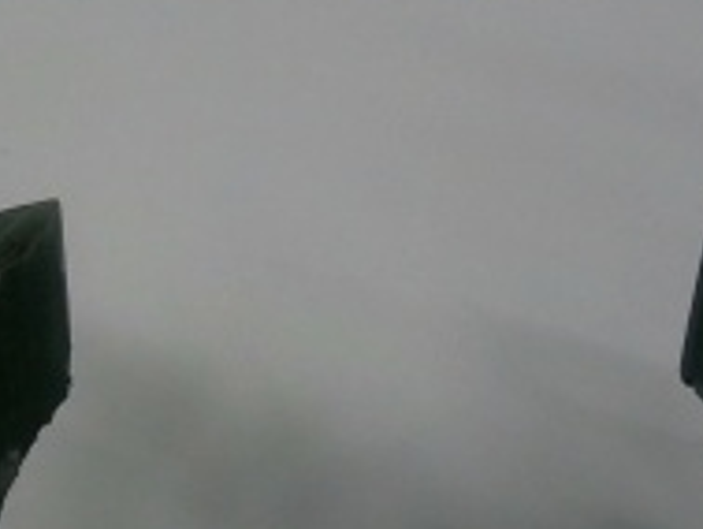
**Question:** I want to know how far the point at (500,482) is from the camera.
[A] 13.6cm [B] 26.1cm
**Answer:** [A] 13.6cm

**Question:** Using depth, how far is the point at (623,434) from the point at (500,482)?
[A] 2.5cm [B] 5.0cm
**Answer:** [A] 2.5cm

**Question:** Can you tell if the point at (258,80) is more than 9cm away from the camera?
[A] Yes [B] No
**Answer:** [A] Yes

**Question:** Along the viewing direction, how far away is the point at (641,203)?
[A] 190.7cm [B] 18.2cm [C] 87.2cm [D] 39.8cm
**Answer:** [B] 18.2cm

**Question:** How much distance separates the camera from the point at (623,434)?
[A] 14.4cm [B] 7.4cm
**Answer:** [A] 14.4cm

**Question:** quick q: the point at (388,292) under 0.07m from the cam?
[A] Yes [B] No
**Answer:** [B] No

